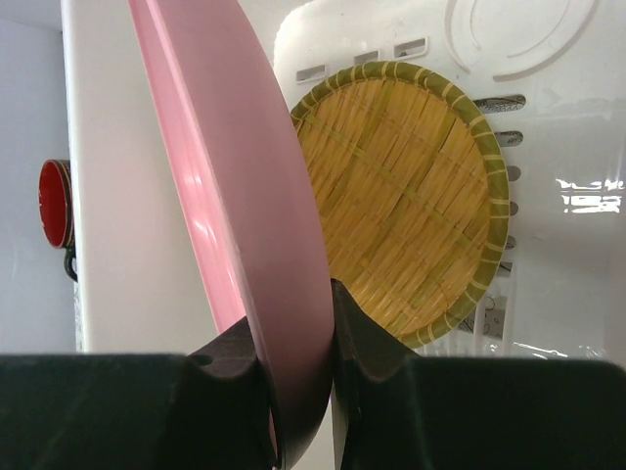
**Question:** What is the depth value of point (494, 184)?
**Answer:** roughly 19.1 centimeters

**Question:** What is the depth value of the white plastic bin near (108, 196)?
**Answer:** roughly 23.3 centimeters

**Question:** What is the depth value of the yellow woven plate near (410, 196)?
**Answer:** roughly 22.5 centimeters

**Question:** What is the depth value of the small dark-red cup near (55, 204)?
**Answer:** roughly 46.8 centimeters

